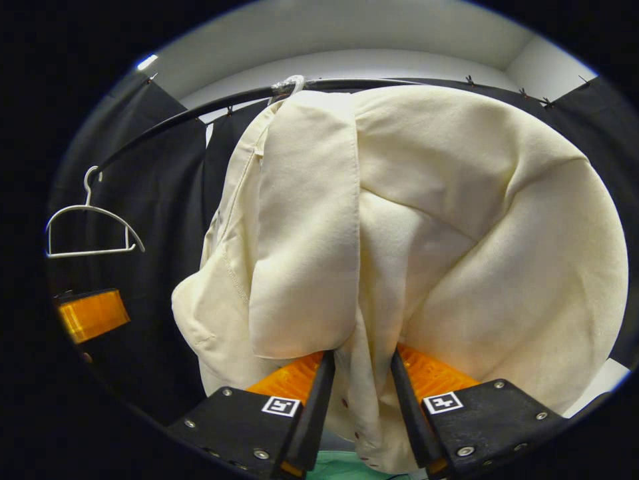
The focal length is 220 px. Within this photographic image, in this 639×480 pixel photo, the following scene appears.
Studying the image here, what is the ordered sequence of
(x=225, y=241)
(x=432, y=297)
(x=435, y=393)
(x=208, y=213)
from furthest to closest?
(x=208, y=213) > (x=225, y=241) > (x=432, y=297) > (x=435, y=393)

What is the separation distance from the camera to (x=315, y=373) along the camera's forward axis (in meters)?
0.093

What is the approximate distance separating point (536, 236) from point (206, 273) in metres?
0.205

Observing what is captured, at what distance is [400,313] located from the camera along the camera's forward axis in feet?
0.321

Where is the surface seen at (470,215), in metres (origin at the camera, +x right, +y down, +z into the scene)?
(0.068, -0.014, 0.078)

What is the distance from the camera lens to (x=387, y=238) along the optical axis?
94 mm

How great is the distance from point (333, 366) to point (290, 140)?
0.148 m

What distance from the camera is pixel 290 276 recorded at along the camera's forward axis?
98 millimetres

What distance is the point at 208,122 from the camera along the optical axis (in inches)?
41.40

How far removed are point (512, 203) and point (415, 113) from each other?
0.071 m

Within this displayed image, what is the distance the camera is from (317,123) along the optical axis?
104mm

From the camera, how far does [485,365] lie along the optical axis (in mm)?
73

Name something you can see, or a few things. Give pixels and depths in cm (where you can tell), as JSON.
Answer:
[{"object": "shirt", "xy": [434, 220], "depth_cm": 9.0}, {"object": "empty hanger", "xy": [88, 230]}]

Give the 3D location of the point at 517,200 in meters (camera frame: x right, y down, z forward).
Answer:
(0.079, -0.020, 0.057)

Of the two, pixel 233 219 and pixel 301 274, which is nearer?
pixel 301 274

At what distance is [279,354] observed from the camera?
0.109 metres

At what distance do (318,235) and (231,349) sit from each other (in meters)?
0.126

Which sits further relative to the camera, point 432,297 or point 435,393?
point 432,297
